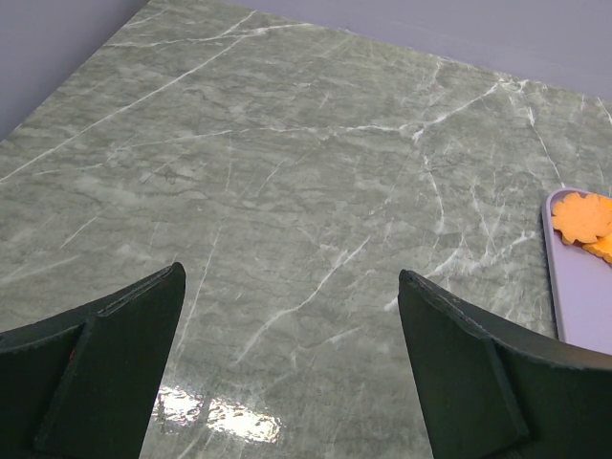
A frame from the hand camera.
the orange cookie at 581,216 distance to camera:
29.4 cm
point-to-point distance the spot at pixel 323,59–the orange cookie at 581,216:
28.7 cm
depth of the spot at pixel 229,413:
20.2 cm
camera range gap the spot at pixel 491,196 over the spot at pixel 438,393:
21.7 cm
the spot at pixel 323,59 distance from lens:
40.3 cm
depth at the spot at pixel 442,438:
10.1 cm
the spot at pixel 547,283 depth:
27.7 cm
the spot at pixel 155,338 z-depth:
12.1 cm
